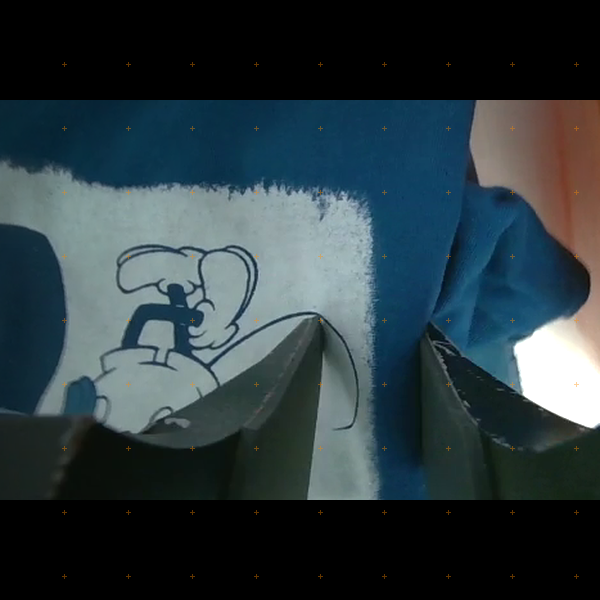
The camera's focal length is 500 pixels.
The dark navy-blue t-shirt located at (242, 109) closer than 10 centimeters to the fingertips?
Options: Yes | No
Yes
